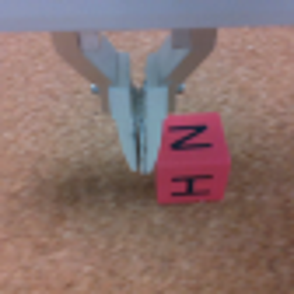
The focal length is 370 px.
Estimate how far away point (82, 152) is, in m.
0.226
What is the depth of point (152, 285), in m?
0.173
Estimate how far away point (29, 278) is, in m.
0.178
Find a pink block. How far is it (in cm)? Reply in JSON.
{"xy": [194, 166], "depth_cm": 17.0}
